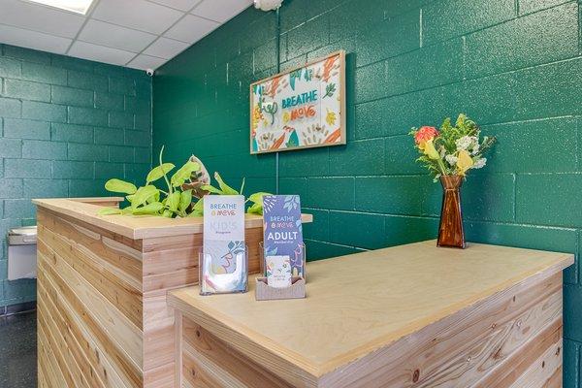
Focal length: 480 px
Measured end to end, the amber glass vase at x=451, y=213 is approximately 0.2 metres.
